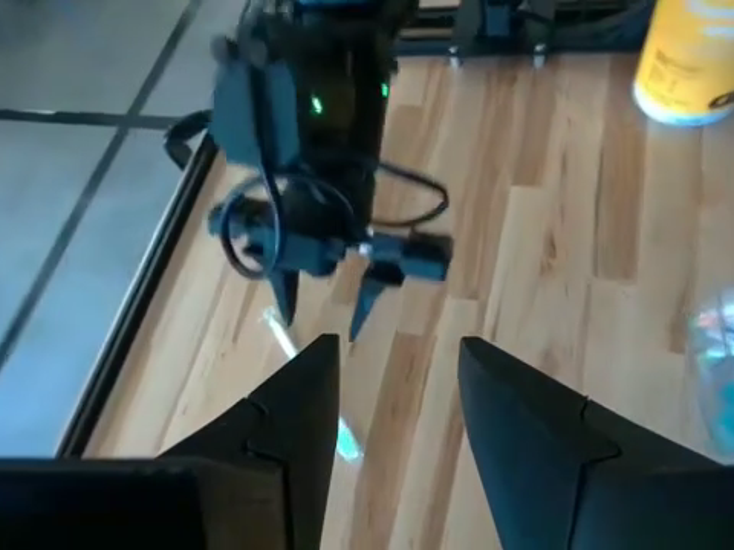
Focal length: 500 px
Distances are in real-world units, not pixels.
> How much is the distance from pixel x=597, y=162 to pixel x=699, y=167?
9.8 centimeters
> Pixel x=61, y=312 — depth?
Somewhere near 182.6 centimeters.
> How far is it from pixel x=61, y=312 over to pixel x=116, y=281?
Around 24.2 centimeters, point to point.
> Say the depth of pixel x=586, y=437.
About 6.4 centimeters.
